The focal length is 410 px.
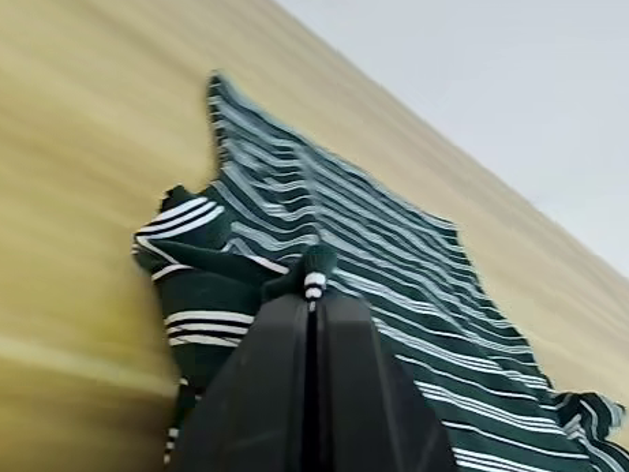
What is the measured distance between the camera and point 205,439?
5.9cm

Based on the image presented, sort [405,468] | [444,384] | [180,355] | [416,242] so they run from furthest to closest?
[416,242] > [444,384] > [180,355] > [405,468]

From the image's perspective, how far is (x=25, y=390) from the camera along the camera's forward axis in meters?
0.12

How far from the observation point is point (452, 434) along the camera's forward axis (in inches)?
7.49

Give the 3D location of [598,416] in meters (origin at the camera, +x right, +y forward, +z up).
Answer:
(0.198, 0.288, -0.126)

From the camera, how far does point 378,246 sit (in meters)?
0.28

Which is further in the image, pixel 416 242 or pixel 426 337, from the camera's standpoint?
pixel 416 242

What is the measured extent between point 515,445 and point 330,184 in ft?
0.64

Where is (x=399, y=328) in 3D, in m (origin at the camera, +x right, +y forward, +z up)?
(0.046, 0.223, -0.050)

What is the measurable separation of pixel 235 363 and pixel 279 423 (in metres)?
0.01

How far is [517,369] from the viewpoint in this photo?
0.957 ft

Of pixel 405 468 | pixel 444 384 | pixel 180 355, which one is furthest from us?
pixel 444 384

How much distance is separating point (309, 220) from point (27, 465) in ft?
0.53

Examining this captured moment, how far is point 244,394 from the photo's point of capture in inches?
2.55

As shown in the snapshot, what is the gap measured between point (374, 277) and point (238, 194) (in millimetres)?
93

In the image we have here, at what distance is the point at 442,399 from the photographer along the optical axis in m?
0.20

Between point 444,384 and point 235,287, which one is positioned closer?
point 235,287

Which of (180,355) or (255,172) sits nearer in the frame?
(180,355)

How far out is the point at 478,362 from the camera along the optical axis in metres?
0.25

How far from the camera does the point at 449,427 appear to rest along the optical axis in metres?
0.19

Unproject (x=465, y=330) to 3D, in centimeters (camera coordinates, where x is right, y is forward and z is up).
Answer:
(10.4, 28.4, -6.5)

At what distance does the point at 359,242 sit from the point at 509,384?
0.428 feet
